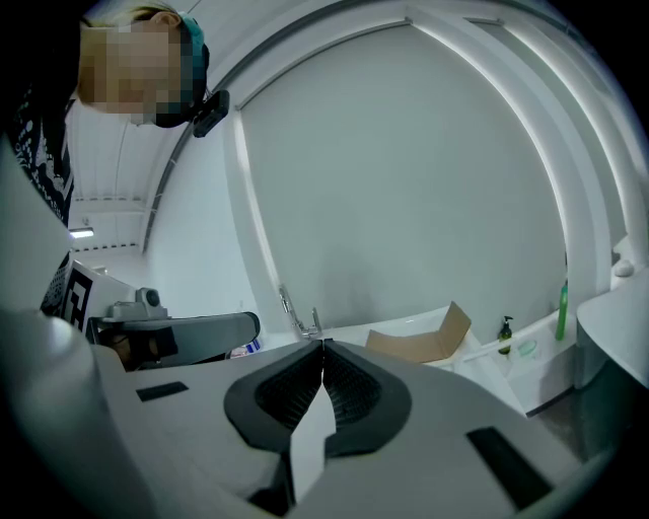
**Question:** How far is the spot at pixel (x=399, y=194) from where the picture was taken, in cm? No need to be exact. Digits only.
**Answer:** 57

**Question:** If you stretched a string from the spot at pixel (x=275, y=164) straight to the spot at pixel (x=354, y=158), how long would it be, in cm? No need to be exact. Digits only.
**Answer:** 45

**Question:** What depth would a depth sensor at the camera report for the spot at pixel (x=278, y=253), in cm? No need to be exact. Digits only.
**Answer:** 81

